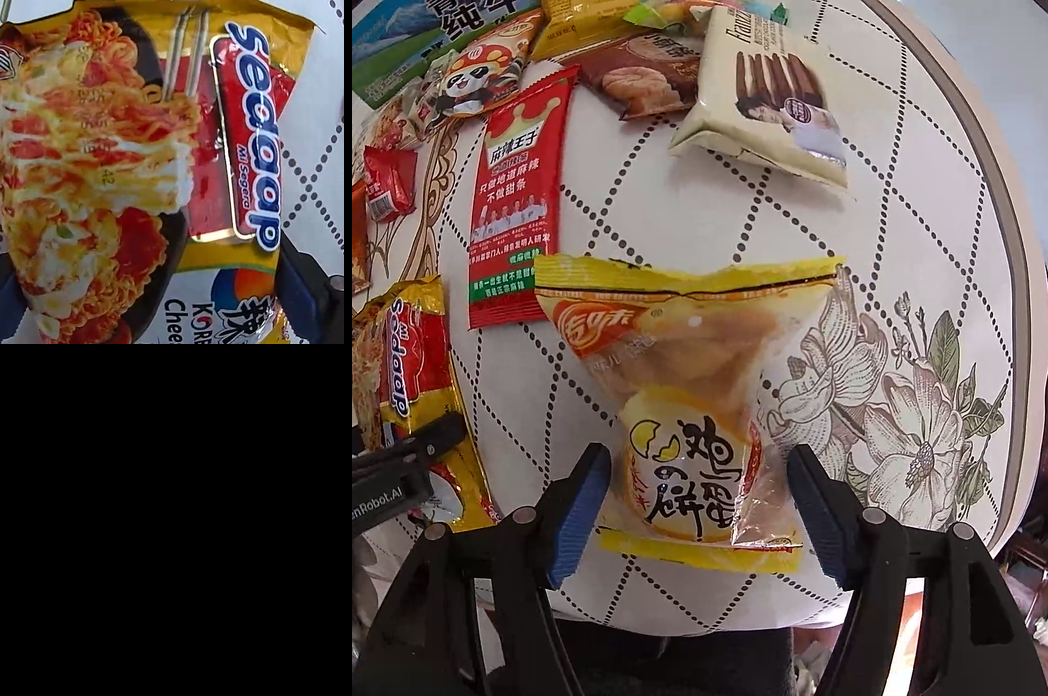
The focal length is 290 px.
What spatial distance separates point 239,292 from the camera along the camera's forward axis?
0.273ft

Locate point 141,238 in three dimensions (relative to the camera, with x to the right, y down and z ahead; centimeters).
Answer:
(-0.8, 1.9, 7.7)

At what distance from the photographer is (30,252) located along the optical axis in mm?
72

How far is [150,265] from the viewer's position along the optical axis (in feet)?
0.256

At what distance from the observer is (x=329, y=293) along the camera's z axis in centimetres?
6.8

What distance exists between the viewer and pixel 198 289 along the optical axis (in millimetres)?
81

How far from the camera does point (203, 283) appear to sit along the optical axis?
81mm

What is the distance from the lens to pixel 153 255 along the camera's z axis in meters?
0.078

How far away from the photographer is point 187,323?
0.081 m

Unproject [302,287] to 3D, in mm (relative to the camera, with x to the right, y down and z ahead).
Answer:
(39, 35, 74)

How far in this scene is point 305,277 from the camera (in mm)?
77

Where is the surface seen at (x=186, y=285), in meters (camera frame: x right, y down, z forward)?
(0.004, 0.033, 0.080)
